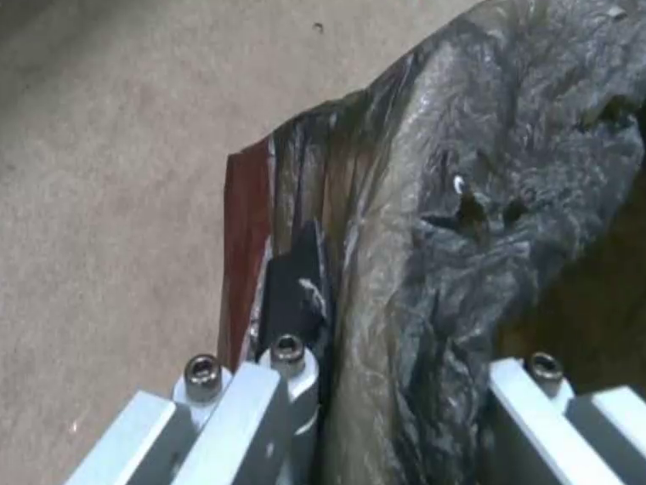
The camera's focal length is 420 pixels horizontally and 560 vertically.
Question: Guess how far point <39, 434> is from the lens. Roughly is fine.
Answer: ~32 centimeters.

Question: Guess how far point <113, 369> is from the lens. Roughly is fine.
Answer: ~36 centimeters.

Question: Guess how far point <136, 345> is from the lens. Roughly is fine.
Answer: ~38 centimeters.

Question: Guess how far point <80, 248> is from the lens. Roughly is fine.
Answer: ~39 centimeters.

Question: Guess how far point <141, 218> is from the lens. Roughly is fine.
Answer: ~43 centimeters.

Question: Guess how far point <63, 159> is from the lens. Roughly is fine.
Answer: ~42 centimeters.

